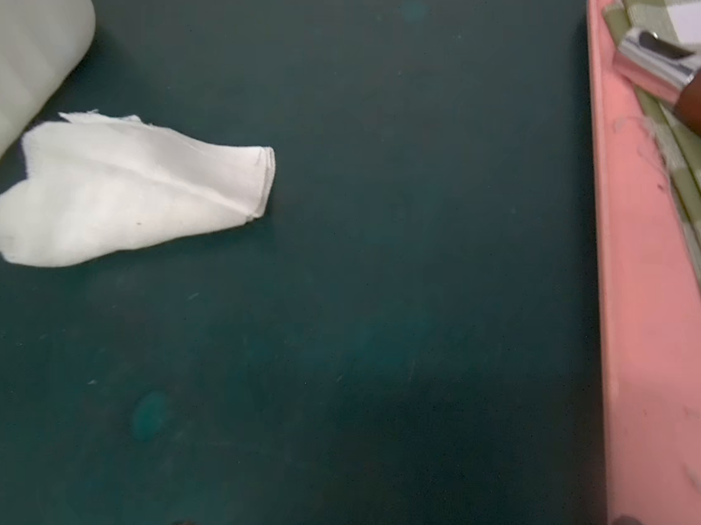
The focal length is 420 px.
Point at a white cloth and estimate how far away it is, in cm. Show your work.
Location: (124, 187)
Opposite edges: (5, 192), (272, 181)
Span in pixels = √((272 - 5)² + (192 - 181)²) = 267 px
True span ≈ 10.7 cm
Distance = focal length · true span / span in pixels = 420 · 10.7 / 267 = 16.8 cm
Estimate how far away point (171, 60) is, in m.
0.223
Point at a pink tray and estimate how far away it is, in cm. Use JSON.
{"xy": [675, 443], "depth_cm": 13.6}
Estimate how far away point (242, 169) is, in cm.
17.9
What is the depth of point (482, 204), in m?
0.185
